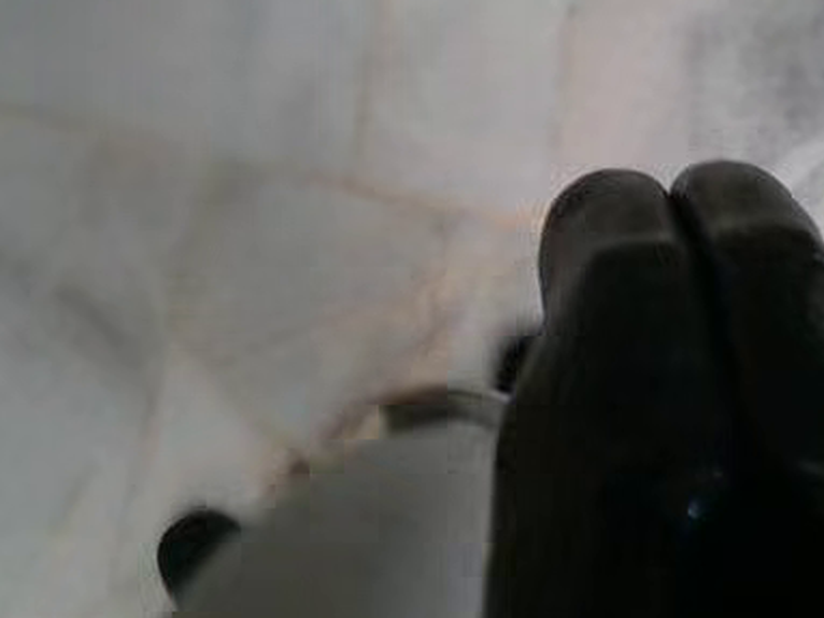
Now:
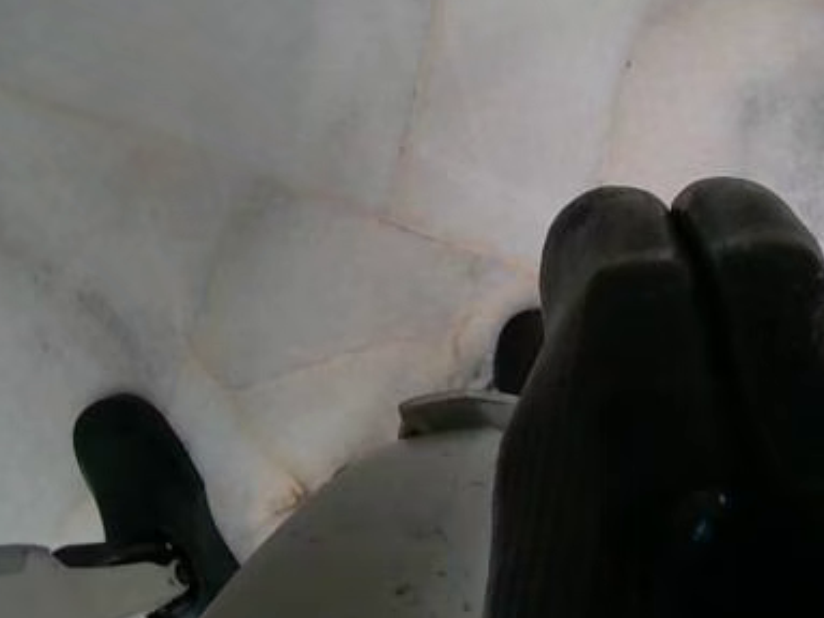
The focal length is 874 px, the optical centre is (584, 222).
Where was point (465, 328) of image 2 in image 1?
[440, 285]
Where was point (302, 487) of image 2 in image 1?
[293, 455]
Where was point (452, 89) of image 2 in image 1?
[405, 53]
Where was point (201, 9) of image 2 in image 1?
[153, 0]
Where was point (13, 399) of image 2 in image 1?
[1, 401]
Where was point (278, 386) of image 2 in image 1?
[262, 360]
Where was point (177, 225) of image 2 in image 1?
[148, 212]
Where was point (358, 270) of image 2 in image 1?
[330, 238]
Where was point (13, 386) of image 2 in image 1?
[0, 388]
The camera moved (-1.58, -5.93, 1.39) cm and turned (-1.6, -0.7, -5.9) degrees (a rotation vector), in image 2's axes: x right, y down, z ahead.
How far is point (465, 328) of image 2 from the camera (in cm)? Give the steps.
Same point in image 1: (440, 285)
Lens distortion: small
Corrected for the turn = (440, 285) rotated by (1.6, 0.7, 5.9) degrees = (447, 246)
Disparity in y = 246 - 328 = -82 px
Pixels from centre = 246 - 222 = 24 px
Depth = (focal length × move down - pixels from centre × move ahead) / disparity = (874 × (-5.93) - 24 × 1.39) / (-82) = (-5182.82 - 33.36) / (-82) = -5216.18 / (-82) = 63.6 cm
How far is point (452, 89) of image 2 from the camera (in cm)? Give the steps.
Same point in image 1: (405, 53)
Lens distortion: small
Corrected for the turn = (405, 53) rotated by (1.6, 0.7, 5.9) degrees = (435, 11)
Disparity in y = 11 - 89 = -78 px
Pixels from centre = 11 - 222 = -211 px
Depth = (focal length × move down - pixels from centre × move ahead) / disparity = (874 × (-5.93) - (-211) × 1.39) / (-78) = (-5182.82 - (-293.29)) / (-78) = -4889.53 / (-78) = 62.7 cm
